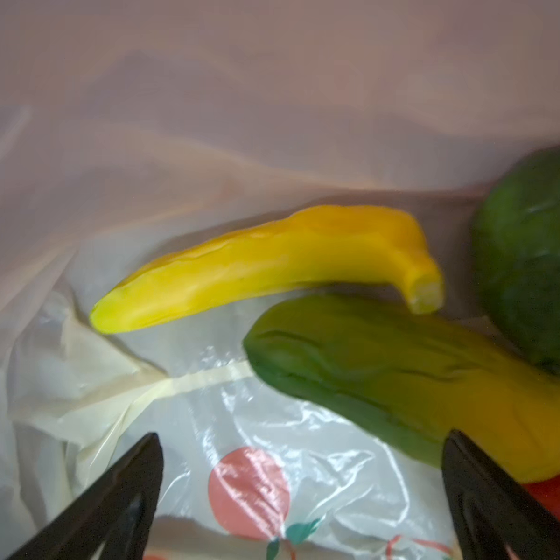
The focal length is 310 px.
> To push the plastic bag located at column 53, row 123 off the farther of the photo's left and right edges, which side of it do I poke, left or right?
left
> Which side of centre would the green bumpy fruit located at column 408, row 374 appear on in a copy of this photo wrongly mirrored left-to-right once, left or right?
left
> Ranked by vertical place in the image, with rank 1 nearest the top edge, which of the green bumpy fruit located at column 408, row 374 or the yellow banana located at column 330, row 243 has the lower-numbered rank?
the yellow banana
